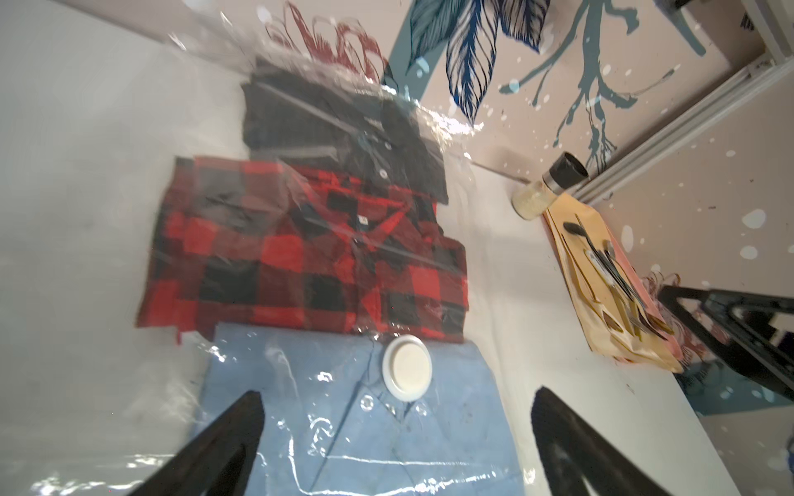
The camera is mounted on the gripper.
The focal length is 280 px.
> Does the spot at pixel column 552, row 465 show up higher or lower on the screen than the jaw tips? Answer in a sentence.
The spot at pixel column 552, row 465 is lower in the 2D image.
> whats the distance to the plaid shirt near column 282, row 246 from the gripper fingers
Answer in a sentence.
The straight-line distance between the gripper tips and the plaid shirt near column 282, row 246 is 7.9 in.
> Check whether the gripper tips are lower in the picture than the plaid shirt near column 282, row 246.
Yes.
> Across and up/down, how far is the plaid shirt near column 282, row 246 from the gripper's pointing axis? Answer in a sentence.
To center the plaid shirt near column 282, row 246 on the tool axis, the gripper moves 4.1 in left and 1.3 in down.
